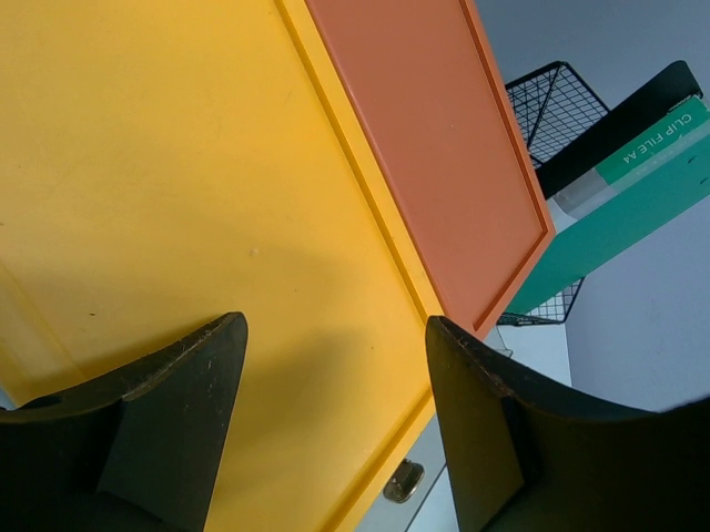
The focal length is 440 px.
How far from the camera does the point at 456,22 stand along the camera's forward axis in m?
0.276

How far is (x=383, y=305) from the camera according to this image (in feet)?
0.638

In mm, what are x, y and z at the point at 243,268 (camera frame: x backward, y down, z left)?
(-149, -2, 37)

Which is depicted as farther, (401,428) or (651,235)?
(651,235)

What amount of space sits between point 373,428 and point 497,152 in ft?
0.664

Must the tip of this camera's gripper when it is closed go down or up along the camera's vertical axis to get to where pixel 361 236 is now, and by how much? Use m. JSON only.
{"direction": "up", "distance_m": 0.033}

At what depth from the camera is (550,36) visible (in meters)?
0.798

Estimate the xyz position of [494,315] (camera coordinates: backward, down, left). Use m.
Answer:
(-0.249, 0.024, -0.083)

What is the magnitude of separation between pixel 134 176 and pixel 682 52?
82.9 centimetres

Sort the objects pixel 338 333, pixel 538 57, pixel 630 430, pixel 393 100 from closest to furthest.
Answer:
1. pixel 630 430
2. pixel 338 333
3. pixel 393 100
4. pixel 538 57

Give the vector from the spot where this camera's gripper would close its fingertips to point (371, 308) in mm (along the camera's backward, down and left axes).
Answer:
(-39, -2, -14)

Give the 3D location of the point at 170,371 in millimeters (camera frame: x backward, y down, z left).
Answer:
(-93, 21, 39)

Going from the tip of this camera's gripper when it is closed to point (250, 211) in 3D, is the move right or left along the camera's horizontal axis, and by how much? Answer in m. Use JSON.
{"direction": "left", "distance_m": 0.030}

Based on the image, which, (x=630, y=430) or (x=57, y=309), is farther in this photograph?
(x=57, y=309)

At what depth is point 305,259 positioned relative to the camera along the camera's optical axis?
0.167 meters

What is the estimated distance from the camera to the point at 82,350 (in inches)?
4.41

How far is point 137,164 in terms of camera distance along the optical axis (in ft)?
0.420

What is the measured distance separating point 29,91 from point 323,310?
0.113 meters

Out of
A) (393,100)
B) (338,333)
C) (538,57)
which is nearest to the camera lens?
(338,333)

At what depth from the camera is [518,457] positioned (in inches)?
2.70

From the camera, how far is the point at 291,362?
0.519 ft

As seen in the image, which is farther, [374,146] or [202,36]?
[374,146]

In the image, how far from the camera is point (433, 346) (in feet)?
0.454

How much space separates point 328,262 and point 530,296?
0.449 m

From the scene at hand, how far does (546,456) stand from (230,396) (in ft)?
0.329

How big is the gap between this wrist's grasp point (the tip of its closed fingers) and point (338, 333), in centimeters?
2.7

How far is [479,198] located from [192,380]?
0.210 m
